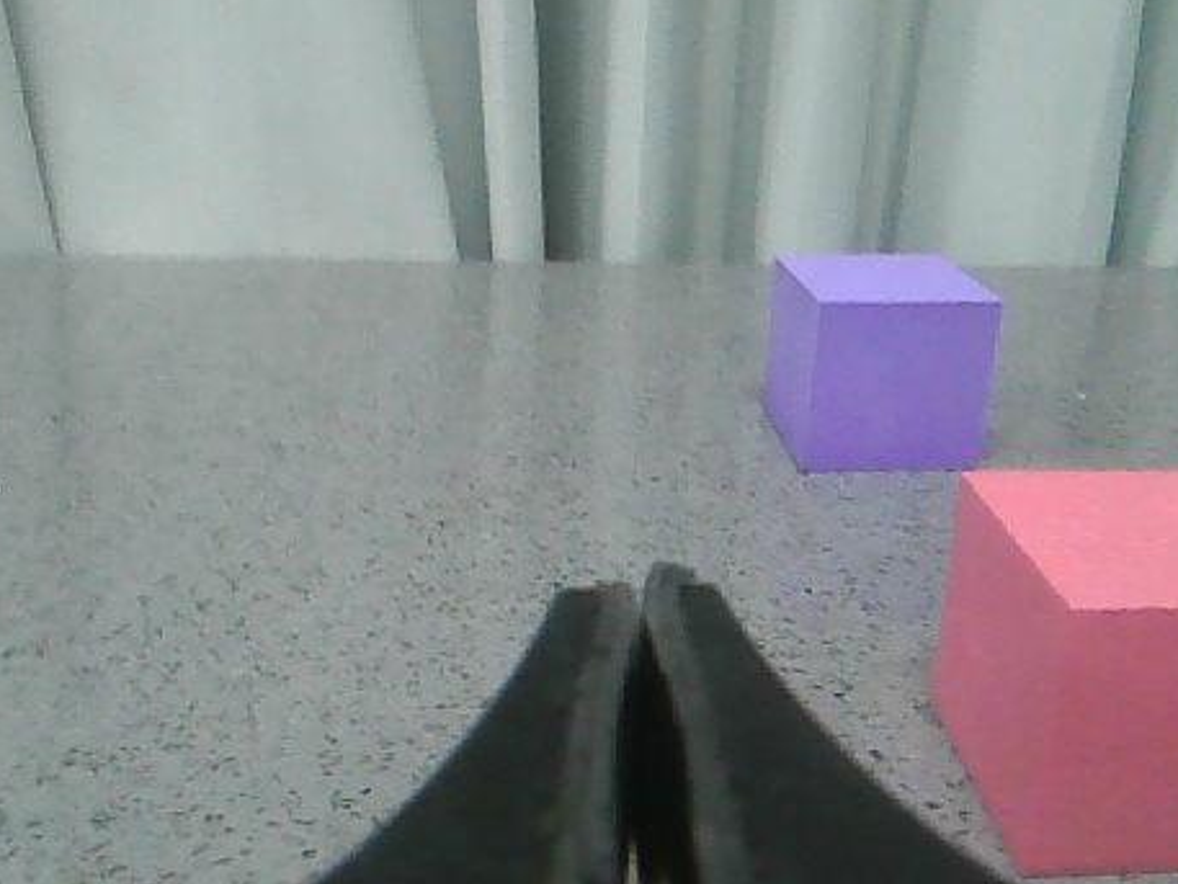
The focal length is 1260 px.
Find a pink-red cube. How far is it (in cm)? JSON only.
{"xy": [1156, 653], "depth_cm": 22.9}
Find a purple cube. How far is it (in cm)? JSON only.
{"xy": [880, 336], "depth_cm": 40.2}
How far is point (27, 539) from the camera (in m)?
0.356
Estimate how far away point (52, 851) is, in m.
0.241
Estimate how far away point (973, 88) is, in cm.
66.7
